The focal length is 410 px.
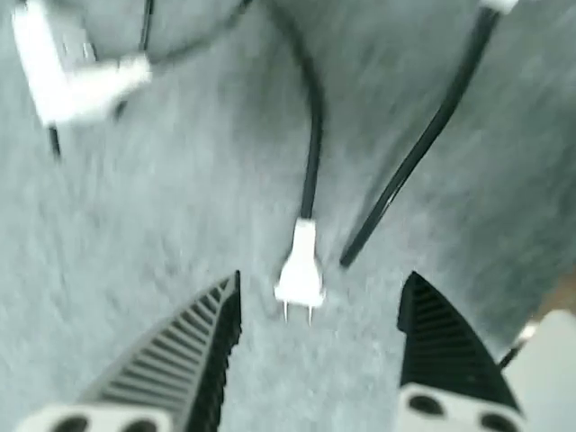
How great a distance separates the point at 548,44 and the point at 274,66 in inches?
4.15

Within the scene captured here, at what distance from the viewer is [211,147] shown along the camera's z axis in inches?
7.73

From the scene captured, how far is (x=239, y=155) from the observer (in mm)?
194

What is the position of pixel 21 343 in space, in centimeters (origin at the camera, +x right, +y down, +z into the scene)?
(-18.2, 8.6, 27.9)

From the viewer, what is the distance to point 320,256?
199 mm

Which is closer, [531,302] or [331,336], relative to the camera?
[531,302]

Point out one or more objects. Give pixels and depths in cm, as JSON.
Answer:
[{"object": "small white two-prong plug", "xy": [299, 278], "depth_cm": 20.2}]

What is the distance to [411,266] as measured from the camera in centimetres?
18.9

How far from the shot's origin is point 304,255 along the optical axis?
0.650 feet

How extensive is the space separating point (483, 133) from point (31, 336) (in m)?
0.295

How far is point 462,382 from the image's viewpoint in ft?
0.266

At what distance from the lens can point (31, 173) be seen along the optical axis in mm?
232

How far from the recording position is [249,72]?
18.1 cm

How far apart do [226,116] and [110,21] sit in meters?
0.072

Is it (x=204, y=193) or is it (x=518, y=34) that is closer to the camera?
(x=518, y=34)

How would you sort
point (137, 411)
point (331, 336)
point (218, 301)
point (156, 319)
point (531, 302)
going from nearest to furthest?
point (137, 411)
point (218, 301)
point (531, 302)
point (331, 336)
point (156, 319)

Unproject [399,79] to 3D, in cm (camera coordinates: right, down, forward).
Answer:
(4.6, -5.7, 16.7)

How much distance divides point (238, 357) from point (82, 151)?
5.58 inches
